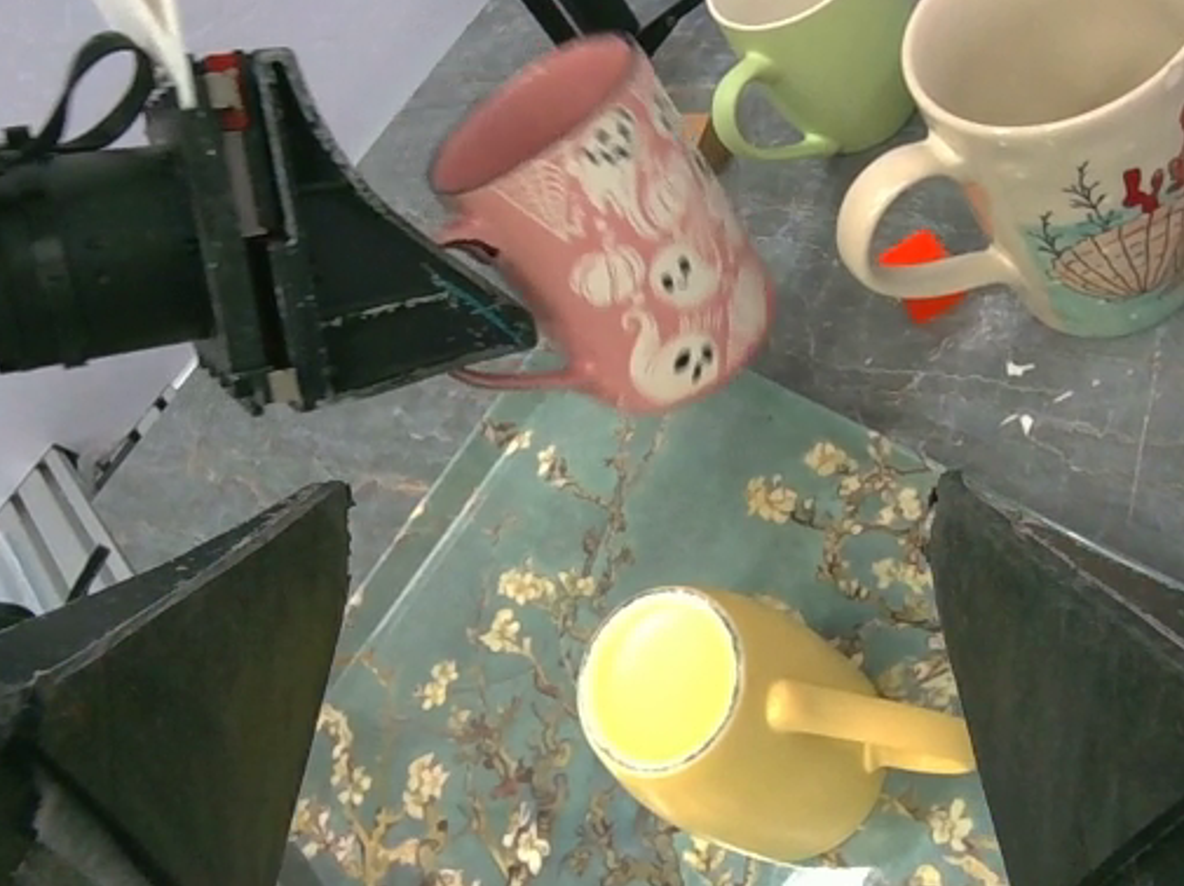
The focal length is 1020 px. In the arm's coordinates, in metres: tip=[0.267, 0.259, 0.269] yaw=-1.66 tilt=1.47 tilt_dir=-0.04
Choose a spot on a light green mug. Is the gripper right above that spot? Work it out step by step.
Light green mug: pixel (824, 66)
Spot straight below the gripper: (993, 803)
Error right in the image ≈ -0.005 m
Error up in the image ≈ 0.294 m
Image right, in the arm's axes = (cos(yaw), sin(yaw)) = (cos(-1.66), sin(-1.66)) = (-0.089, -0.996)
Image up, in the arm's axes = (-sin(yaw), cos(yaw)) = (0.996, -0.089)
Move = error right · image right + error up · image up = -0.005 · (-0.089, -0.996) + 0.294 · (0.996, -0.089) = (0.293, -0.021) m
New position = tip + move = (0.267, 0.259) + (0.293, -0.021) = (0.560, 0.238) m
Distance to move = √(0.293² + (-0.021)²) = 0.294 m
Lined up (within 0.02 m)? 0.294 ≥ 0.02, so no
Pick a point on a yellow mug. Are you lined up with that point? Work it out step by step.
Yellow mug: pixel (746, 734)
Spot straight below the gripper: (993, 803)
Error right in the image ≈ -0.048 m
Error up in the image ≈ 0.007 m
Image right, in the arm's axes = (cos(yaw), sin(yaw)) = (cos(-1.66), sin(-1.66)) = (-0.089, -0.996)
Image up, in the arm's axes = (-sin(yaw), cos(yaw)) = (0.996, -0.089)
Move = error right · image right + error up · image up = -0.048 · (-0.089, -0.996) + 0.007 · (0.996, -0.089) = (0.011, 0.047) m
New position = tip + move = (0.267, 0.259) + (0.011, 0.047) = (0.278, 0.306) m
Distance to move = √(0.011² + 0.047²) = 0.048 m
Lined up (within 0.02 m)? 0.048 ≥ 0.02, so no
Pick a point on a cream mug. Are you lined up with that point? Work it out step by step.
Cream mug: pixel (1058, 38)
Spot straight below the gripper: (993, 803)
Error right in the image ≈ 0.086 m
Error up in the image ≈ 0.233 m
Image right, in the arm's axes = (cos(yaw), sin(yaw)) = (cos(-1.66), sin(-1.66)) = (-0.089, -0.996)
Image up, in the arm's axes = (-sin(yaw), cos(yaw)) = (0.996, -0.089)
Move = error right · image right + error up · image up = 0.086 · (-0.089, -0.996) + 0.233 · (0.996, -0.089) = (0.224, -0.106) m
New position = tip + move = (0.267, 0.259) + (0.224, -0.106) = (0.491, 0.153) m
Distance to move = √(0.224² + (-0.106)²) = 0.248 m
Lined up (within 0.02 m)? 0.248 ≥ 0.02, so no
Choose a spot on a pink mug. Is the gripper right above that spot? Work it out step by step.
Pink mug: pixel (575, 183)
Spot straight below the gripper: (993, 803)
Error right in the image ≈ -0.064 m
Error up in the image ≈ 0.160 m
Image right, in the arm's axes = (cos(yaw), sin(yaw)) = (cos(-1.66), sin(-1.66)) = (-0.089, -0.996)
Image up, in the arm's axes = (-sin(yaw), cos(yaw)) = (0.996, -0.089)
Move = error right · image right + error up · image up = -0.064 · (-0.089, -0.996) + 0.160 · (0.996, -0.089) = (0.165, 0.050) m
New position = tip + move = (0.267, 0.259) + (0.165, 0.050) = (0.432, 0.309) m
Distance to move = √(0.165² + 0.050²) = 0.172 m
Lined up (within 0.02 m)? 0.172 ≥ 0.02, so no
